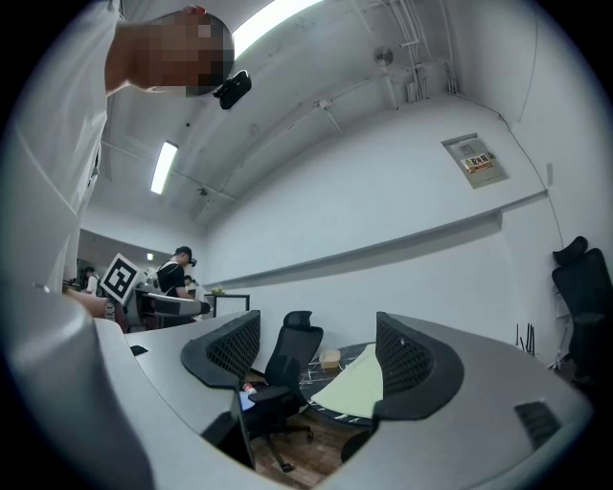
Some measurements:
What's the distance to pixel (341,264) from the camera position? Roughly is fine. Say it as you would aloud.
One hundred thirty-four centimetres
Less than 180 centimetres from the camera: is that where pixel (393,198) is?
Yes
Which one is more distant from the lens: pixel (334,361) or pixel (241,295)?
Pixel (241,295)
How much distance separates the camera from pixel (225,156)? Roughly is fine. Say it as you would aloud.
One hundred ninety-five centimetres
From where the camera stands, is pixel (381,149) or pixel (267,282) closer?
Pixel (381,149)
